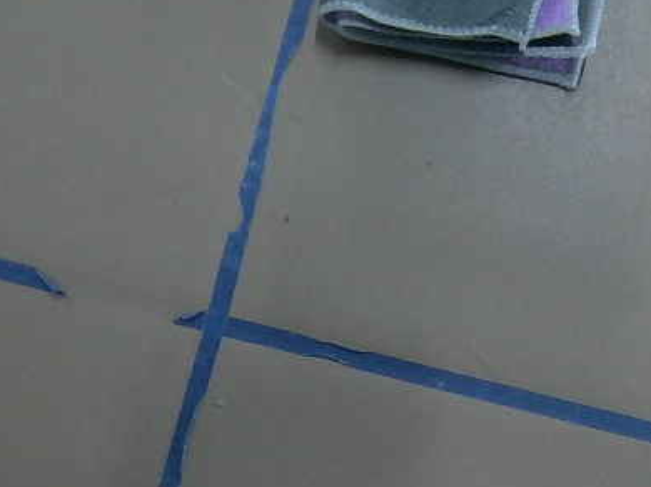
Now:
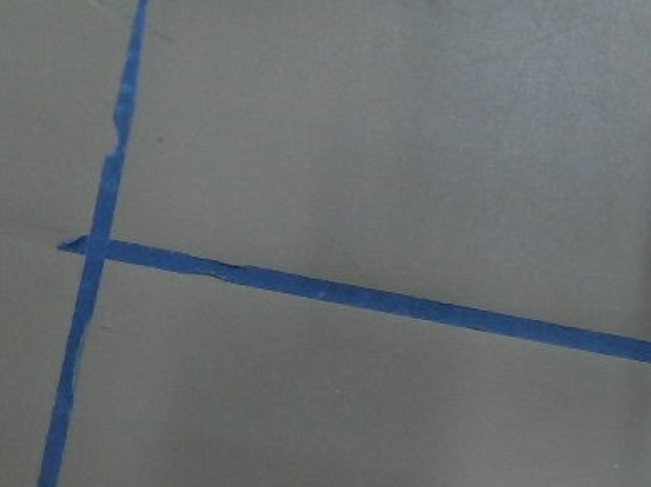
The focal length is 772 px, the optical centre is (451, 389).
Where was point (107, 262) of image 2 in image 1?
[225, 340]
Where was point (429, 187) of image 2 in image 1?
[554, 285]
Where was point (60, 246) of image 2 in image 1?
[177, 320]
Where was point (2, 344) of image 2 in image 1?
[110, 416]
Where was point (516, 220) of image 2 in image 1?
[638, 323]
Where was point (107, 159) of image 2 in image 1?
[231, 235]
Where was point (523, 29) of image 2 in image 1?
out of view
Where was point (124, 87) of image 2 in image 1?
[252, 164]
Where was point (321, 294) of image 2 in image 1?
[440, 384]
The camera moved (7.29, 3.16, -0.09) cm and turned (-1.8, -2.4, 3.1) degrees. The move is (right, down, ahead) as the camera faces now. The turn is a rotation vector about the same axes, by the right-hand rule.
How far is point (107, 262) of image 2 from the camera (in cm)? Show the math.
In image 1: (225, 340)
Lens distortion: small
Corrected for the turn = (225, 340) rotated by (1.8, 2.4, -3.1) degrees = (256, 328)
Disparity in x = 256 - 107 = 149 px
Pixels from centre = 256 - 451 = -195 px
Depth = (focal length * move right - pixels from centre * move ahead) / disparity = (772 * 7.29 - (-195) * (-0.09)) / 149 = (5627.88 - 17.55) / 149 = 5610.33 / 149 = 37.7 cm
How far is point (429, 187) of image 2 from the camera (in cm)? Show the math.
In image 1: (554, 285)
Lens distortion: small
Corrected for the turn = (554, 285) rotated by (1.8, 2.4, -3.1) degrees = (581, 253)
Disparity in x = 581 - 429 = 152 px
Pixels from centre = 581 - 451 = 130 px
Depth = (focal length * move right - pixels from centre * move ahead) / disparity = (772 * 7.29 - 130 * (-0.09)) / 152 = (5627.88 - (-11.7)) / 152 = 5639.58 / 152 = 37.1 cm
